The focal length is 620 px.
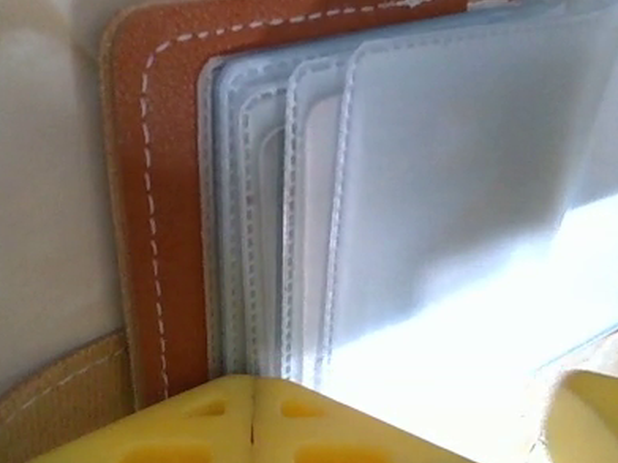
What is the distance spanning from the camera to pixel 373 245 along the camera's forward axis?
95 mm

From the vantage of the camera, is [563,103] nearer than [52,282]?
No

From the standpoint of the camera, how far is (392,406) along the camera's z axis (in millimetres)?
128

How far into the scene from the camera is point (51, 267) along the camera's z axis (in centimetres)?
7.1

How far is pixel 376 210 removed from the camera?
0.092 m

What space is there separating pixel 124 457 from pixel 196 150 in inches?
1.39

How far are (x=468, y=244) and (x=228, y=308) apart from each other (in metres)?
0.050

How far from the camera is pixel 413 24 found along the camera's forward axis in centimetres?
8.5

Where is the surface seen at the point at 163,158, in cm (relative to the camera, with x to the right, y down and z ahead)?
(-1.7, -0.8, 7.0)

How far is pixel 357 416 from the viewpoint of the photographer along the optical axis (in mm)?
79

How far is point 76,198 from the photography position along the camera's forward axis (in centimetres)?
6.9

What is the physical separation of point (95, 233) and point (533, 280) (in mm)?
102

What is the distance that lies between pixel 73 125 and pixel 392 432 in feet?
0.166

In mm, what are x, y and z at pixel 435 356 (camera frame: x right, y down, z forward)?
(25, 25, 129)

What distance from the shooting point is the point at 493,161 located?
4.22 inches

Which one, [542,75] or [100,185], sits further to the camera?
[542,75]

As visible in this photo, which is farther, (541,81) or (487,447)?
(487,447)

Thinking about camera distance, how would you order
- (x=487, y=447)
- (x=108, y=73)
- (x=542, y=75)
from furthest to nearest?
(x=487, y=447) → (x=542, y=75) → (x=108, y=73)

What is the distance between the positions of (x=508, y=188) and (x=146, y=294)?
69 millimetres

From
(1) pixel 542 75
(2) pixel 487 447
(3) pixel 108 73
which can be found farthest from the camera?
(2) pixel 487 447

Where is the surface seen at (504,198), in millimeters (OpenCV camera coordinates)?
(35, -6, 115)

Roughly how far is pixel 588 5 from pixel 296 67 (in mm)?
62

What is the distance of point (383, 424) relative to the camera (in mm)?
78
